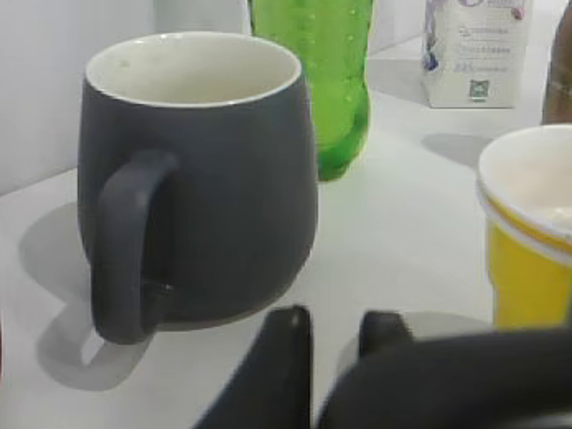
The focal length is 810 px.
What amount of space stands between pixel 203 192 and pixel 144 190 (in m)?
0.026

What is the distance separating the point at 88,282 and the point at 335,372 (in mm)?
105

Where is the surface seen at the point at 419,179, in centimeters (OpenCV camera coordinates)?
(6.6, -1.7, 39.7)

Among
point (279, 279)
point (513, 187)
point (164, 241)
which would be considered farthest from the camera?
point (279, 279)

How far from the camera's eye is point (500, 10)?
44.2 centimetres

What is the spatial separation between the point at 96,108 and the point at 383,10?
32.4 cm

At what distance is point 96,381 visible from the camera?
27.2 centimetres

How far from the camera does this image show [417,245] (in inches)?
13.62

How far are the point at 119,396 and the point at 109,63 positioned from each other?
0.119 m

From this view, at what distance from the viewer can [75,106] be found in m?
0.397

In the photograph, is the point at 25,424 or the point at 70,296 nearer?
the point at 25,424

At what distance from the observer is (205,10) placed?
43.6cm

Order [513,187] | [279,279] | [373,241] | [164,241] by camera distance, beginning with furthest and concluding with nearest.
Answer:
1. [373,241]
2. [279,279]
3. [164,241]
4. [513,187]

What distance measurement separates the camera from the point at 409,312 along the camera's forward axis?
0.304m

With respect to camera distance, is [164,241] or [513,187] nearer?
[513,187]

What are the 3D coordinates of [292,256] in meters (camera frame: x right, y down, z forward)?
(0.002, 0.015, 0.300)

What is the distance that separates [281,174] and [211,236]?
0.032 meters

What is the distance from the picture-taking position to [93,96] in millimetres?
274

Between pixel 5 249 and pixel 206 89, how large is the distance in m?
0.105

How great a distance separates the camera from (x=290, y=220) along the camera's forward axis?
292mm

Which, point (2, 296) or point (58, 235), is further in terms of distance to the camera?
point (58, 235)

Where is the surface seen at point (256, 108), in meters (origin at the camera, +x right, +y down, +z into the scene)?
(-0.010, -0.035, 0.267)

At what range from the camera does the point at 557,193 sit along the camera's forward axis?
251 millimetres
